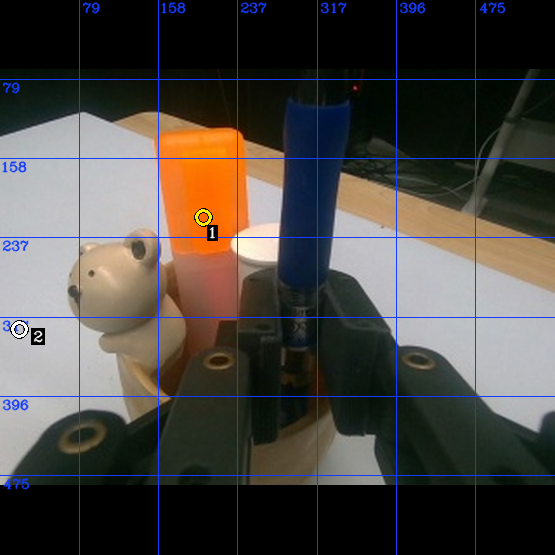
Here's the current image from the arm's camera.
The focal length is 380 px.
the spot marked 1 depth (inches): 4.4
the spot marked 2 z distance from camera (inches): 8.0
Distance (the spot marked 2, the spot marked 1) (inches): 6.3
